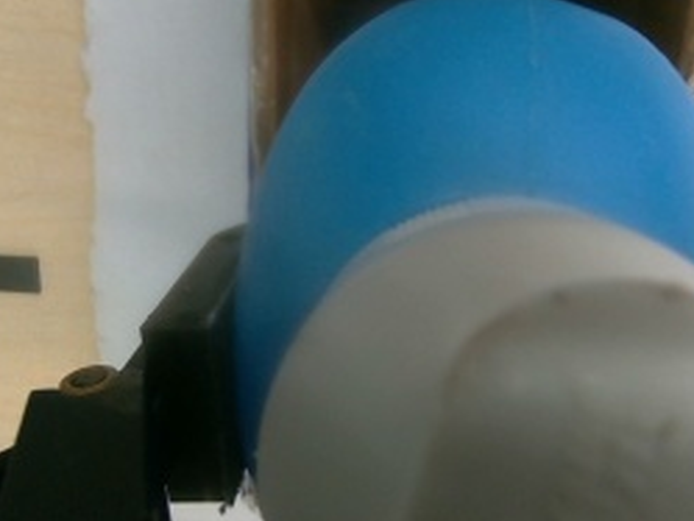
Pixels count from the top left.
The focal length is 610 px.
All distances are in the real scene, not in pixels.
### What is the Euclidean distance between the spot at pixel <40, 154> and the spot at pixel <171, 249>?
About 0.088 metres

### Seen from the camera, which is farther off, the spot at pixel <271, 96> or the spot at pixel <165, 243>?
The spot at pixel <165, 243>

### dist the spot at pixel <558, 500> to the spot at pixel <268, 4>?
About 0.116 metres

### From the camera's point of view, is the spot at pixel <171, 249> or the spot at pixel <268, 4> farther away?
The spot at pixel <171, 249>

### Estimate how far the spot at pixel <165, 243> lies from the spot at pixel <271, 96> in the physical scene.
About 0.209 metres

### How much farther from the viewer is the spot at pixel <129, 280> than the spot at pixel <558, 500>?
About 0.286 metres

